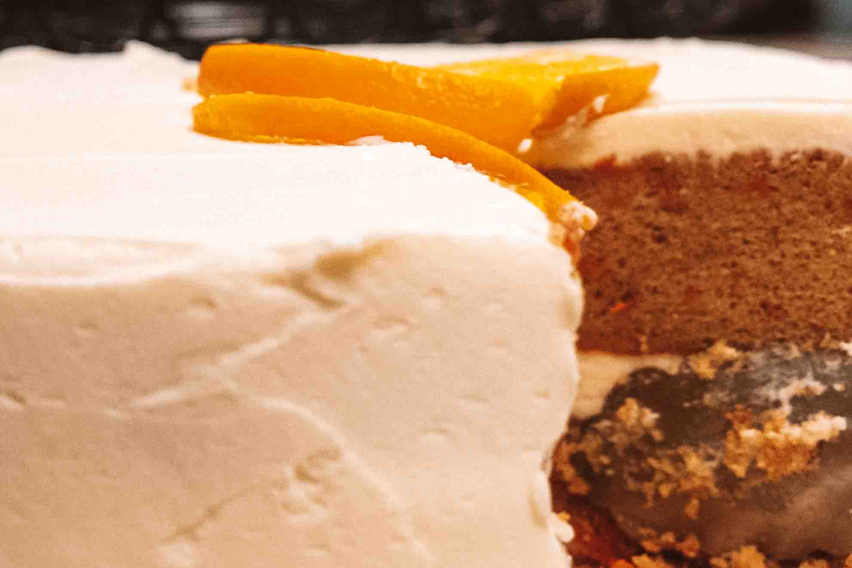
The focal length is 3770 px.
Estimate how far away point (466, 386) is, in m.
0.636
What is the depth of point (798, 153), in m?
0.746
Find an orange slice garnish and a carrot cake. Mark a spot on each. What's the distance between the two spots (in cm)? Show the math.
Orange slice garnish: pixel (435, 87), depth: about 70.3 cm
Carrot cake: pixel (850, 248), depth: about 75.2 cm
Offset across the image: about 8.3 cm
Depth offset = 75.2 - 70.3 = 4.9 cm
Straight-line distance = sqrt(offset across the image^2 + depth offset^2) = sqrt(8.3^2 + 4.9^2) = 9.6 cm
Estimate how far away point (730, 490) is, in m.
0.723
